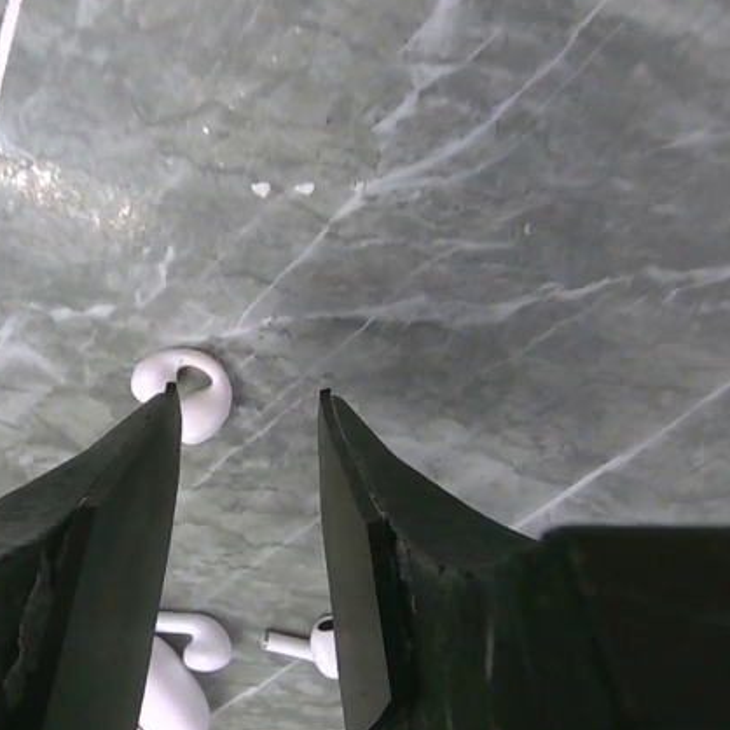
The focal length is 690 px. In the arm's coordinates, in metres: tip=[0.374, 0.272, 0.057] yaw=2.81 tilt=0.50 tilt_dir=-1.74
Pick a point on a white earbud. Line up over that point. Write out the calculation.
White earbud: pixel (316, 648)
Where the gripper would land: (265, 337)
Gap right in the image ~ 0.017 m
Gap up in the image ~ -0.110 m
Image right, in the arm's axes = (cos(yaw), sin(yaw)) = (cos(2.81), sin(2.81)) = (-0.946, 0.326)
Image up, in the arm's axes = (-sin(yaw), cos(yaw)) = (-0.326, -0.946)
Move = gap right * image right + gap up * image up = 0.017 * (-0.946, 0.326) + (-0.110) * (-0.326, -0.946) = (0.020, 0.110) m
New position = tip + move = (0.374, 0.272) + (0.020, 0.110) = (0.394, 0.382) m
Distance to move = sqrt(0.020**2 + 0.110**2) = 0.112 m
Lined up already (within 0.02 m)? 0.112 >= 0.02, so no
